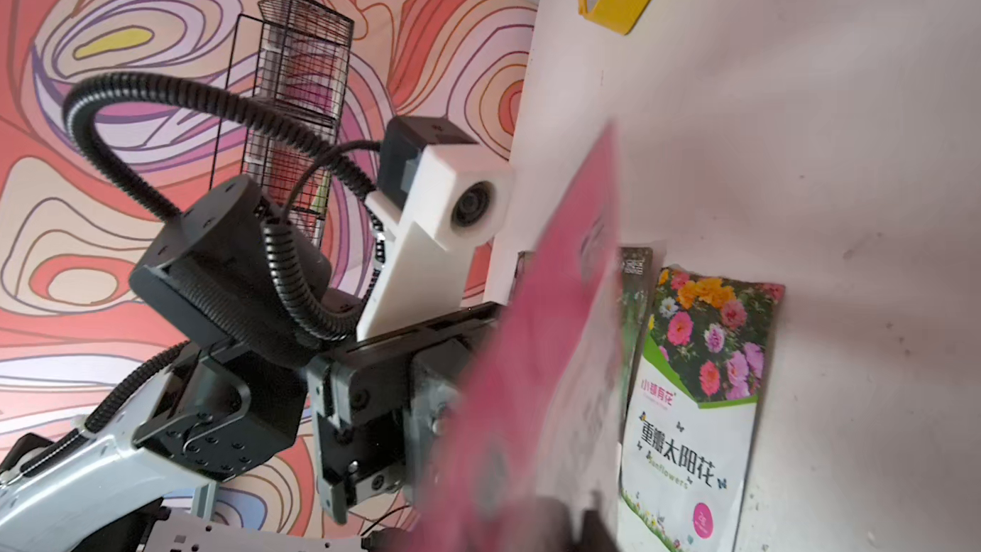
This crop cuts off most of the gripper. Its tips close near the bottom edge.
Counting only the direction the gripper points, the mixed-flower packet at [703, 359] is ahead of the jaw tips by 6.5 in.
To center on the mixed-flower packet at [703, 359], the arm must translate right.
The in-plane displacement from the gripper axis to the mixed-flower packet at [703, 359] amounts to 4.3 in right and 3.2 in down.
